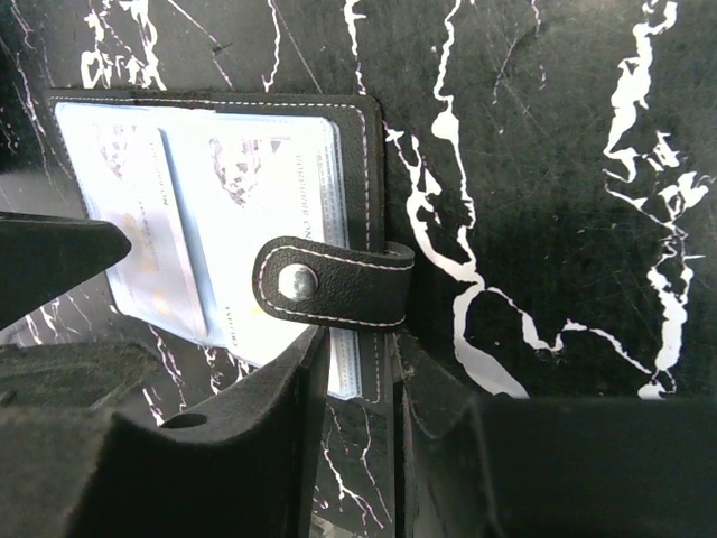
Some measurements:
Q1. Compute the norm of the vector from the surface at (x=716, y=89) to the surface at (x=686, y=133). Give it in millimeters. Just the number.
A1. 9

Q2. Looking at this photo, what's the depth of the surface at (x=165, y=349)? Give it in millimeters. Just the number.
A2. 249

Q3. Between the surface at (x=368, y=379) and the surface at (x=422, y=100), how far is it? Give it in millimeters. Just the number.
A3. 94

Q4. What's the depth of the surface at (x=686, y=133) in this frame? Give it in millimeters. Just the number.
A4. 90

